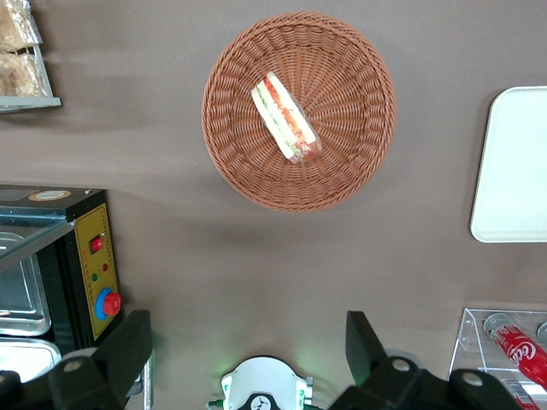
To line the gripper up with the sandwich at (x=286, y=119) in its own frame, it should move 0.029 m to the right and 0.126 m up.
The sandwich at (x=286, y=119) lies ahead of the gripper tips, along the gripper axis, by 0.322 m.
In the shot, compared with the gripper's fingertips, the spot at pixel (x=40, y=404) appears lower.
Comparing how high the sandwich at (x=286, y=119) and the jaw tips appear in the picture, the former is higher.
